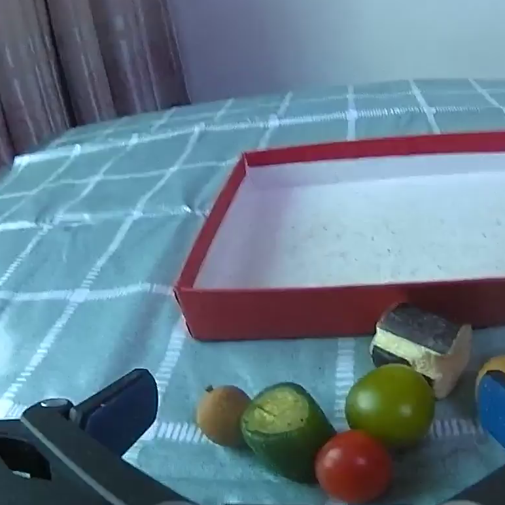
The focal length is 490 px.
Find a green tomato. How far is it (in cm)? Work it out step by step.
Pixel: (392, 400)
Opposite edges: (353, 384), (431, 422)
Apparent span = √((431 - 353)² + (422 - 384)²) = 87 px
True span ≈ 3.3 cm
Distance from the camera = focal length × true span / apparent span = 490 × 3.3 / 87 = 18.6 cm
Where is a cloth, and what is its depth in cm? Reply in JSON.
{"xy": [36, 294], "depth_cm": 30.8}
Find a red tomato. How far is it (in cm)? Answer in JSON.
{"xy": [352, 465], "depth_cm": 15.5}
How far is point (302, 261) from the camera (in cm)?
30.4
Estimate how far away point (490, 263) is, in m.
0.28
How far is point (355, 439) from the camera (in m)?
0.16
